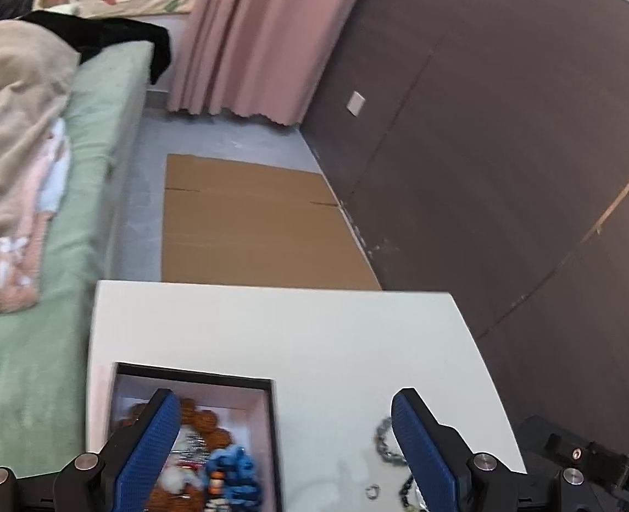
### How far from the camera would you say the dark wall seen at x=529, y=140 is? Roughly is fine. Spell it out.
twenty-six inches

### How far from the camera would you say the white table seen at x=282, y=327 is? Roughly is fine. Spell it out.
thirteen inches

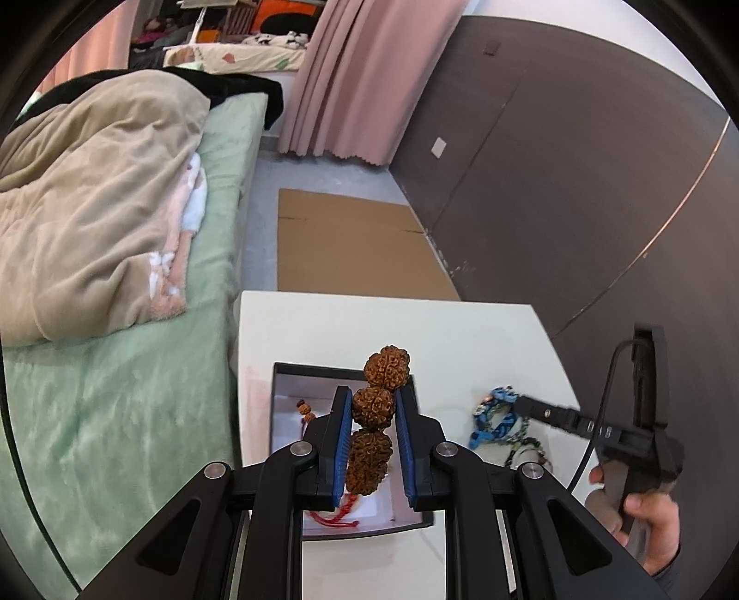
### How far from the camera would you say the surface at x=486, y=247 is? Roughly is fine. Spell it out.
thirty-eight inches

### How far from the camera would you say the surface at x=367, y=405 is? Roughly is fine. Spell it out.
five inches

